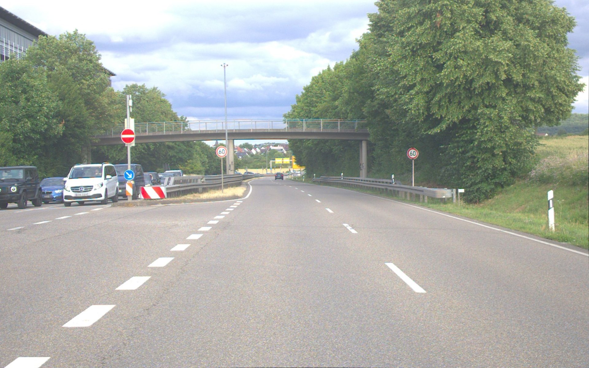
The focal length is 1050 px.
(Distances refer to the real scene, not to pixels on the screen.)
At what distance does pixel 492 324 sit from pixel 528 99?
1495 inches

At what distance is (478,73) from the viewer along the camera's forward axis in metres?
45.7

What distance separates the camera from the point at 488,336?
9602 millimetres

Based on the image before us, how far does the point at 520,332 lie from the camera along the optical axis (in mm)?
9809

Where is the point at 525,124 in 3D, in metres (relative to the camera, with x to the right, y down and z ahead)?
(10.65, -2.56, 48.00)

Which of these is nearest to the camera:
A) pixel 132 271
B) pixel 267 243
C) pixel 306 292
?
pixel 306 292

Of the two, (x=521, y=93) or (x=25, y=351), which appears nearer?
(x=25, y=351)

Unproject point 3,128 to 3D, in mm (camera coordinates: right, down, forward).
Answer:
(-21181, -3771, 77062)

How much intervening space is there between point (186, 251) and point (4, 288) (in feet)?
20.3

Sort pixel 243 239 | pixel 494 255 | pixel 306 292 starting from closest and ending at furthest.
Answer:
pixel 306 292 → pixel 494 255 → pixel 243 239

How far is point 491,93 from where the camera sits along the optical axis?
4699cm

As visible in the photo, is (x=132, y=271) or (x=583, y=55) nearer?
(x=132, y=271)

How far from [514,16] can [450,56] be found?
4429mm

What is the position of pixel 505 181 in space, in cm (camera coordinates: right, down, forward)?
(958, 4, 4733)

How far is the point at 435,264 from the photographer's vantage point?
16794 millimetres

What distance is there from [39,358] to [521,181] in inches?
1599

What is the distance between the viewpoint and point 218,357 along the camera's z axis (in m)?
8.43

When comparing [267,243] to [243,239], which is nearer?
[267,243]

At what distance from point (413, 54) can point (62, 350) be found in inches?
1584

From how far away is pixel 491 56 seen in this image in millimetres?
45528

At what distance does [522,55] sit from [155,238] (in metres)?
26.3

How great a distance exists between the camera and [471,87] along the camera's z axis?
46.5 m

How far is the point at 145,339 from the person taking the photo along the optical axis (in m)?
9.26
